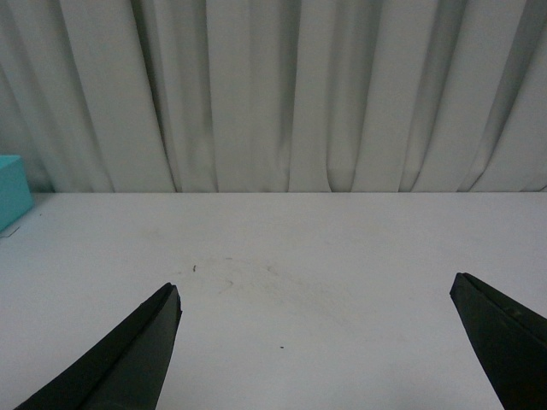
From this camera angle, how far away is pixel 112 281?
0.482 m

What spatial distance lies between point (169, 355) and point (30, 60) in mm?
626

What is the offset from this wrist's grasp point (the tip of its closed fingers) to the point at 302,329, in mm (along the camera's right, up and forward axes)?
(26, -121, 304)

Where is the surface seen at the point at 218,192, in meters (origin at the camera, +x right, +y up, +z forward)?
(-0.114, 0.034, 0.701)

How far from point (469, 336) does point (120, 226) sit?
1.984 feet

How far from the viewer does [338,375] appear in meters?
0.353

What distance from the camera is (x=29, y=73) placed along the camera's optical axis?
53.9cm

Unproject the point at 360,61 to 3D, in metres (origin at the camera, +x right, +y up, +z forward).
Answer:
(0.138, 0.236, 0.542)

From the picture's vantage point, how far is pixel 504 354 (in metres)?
0.080

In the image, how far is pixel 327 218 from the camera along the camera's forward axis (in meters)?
0.618

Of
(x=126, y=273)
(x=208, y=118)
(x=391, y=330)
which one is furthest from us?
(x=208, y=118)

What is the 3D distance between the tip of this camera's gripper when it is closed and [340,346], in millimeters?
320

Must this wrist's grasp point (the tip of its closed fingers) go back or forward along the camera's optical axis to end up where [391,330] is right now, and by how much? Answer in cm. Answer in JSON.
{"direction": "forward", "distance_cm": 30.1}

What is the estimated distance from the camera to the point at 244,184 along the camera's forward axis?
2.121 feet

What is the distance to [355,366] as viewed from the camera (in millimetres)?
361

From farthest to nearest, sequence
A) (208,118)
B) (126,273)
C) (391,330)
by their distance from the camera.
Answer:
1. (208,118)
2. (126,273)
3. (391,330)

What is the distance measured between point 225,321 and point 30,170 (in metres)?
0.500

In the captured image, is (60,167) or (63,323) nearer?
(63,323)

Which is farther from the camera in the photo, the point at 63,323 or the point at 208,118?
the point at 208,118

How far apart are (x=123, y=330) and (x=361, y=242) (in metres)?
0.506

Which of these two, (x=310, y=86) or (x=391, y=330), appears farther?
(x=310, y=86)

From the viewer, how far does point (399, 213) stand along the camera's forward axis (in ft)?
2.070

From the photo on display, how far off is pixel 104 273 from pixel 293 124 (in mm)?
379

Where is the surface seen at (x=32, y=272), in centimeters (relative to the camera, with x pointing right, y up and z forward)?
(-35.7, -9.3, 50.0)

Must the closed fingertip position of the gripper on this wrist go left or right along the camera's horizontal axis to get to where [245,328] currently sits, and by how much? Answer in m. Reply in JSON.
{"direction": "left", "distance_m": 0.042}

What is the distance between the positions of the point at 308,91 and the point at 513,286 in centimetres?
41.2

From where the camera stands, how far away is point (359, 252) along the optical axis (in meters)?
0.531
